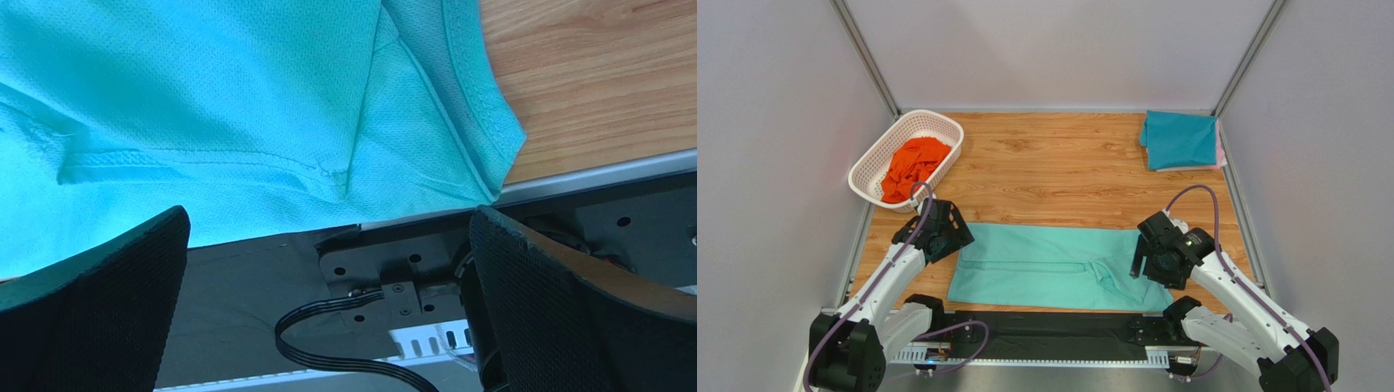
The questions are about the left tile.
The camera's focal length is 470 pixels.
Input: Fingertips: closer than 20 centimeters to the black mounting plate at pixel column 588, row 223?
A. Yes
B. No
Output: A
